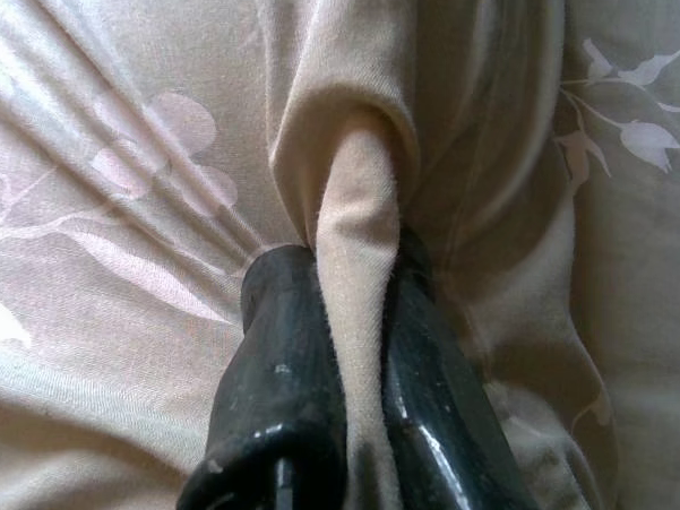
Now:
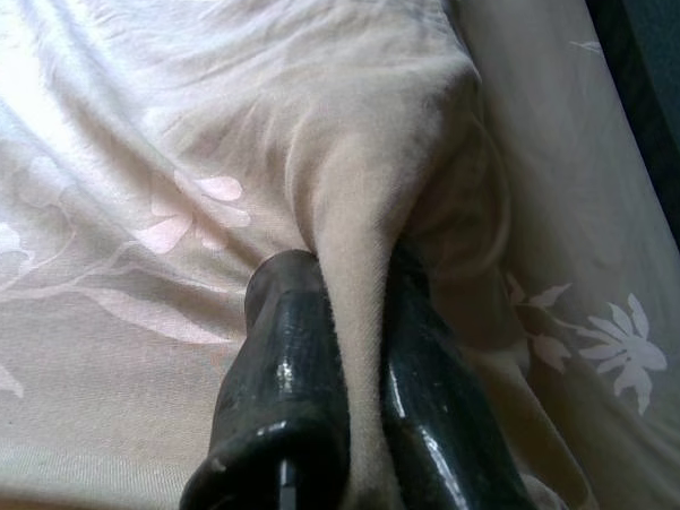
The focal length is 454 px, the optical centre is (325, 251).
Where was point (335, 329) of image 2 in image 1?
moved
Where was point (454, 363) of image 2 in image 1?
on the gripper
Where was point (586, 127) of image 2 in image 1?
out of view
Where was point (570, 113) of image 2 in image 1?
out of view
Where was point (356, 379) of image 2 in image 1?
moved
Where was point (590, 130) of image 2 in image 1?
out of view
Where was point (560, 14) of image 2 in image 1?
out of view
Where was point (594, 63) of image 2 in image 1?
out of view
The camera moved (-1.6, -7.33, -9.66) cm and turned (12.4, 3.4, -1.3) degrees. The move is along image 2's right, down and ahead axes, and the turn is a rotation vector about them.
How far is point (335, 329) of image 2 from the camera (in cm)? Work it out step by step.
In image 1: it moved, so can't triangulate
Depth by eye ≈ 6.1 cm
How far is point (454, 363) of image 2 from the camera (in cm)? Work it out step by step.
In image 1: it moves with the camera, so can't triangulate
Depth by eye ≈ 5.8 cm
